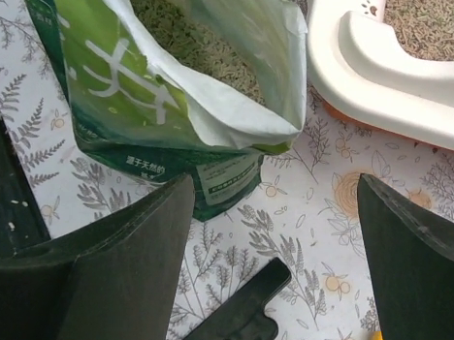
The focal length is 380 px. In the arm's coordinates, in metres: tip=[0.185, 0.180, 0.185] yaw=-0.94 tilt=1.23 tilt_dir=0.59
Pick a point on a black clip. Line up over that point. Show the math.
Black clip: at (241, 323)
Where the gripper would land: (250, 230)
Error right in the image ≈ -0.006 m
Error up in the image ≈ -0.069 m
Image right, in the arm's axes = (cos(yaw), sin(yaw)) = (cos(-0.94), sin(-0.94)) = (0.590, -0.808)
Image up, in the arm's axes = (-sin(yaw), cos(yaw)) = (0.808, 0.590)
Move = error right × image right + error up × image up = -0.006 × (0.590, -0.808) + (-0.069) × (0.808, 0.590) = (-0.059, -0.036) m
Target = tip + move = (0.185, 0.180) + (-0.059, -0.036) = (0.126, 0.144) m
Distance to move = √((-0.059)² + (-0.036)²) = 0.069 m
Lined up before the move (within 0.02 m)? 0.069 ≥ 0.02, so no
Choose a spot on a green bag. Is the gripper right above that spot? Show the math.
Green bag: at (154, 119)
Where the gripper would land: (250, 230)
Error right in the image ≈ -0.046 m
Error up in the image ≈ 0.017 m
Image right, in the arm's axes = (cos(yaw), sin(yaw)) = (cos(-0.94), sin(-0.94)) = (0.590, -0.808)
Image up, in the arm's axes = (-sin(yaw), cos(yaw)) = (0.808, 0.590)
Move = error right × image right + error up × image up = -0.046 × (0.590, -0.808) + 0.017 × (0.808, 0.590) = (-0.013, 0.047) m
Target = tip + move = (0.185, 0.180) + (-0.013, 0.047) = (0.172, 0.227) m
Distance to move = √((-0.013)² + 0.047²) = 0.049 m
Lined up (within 0.02 m)? 0.049 ≥ 0.02, so no
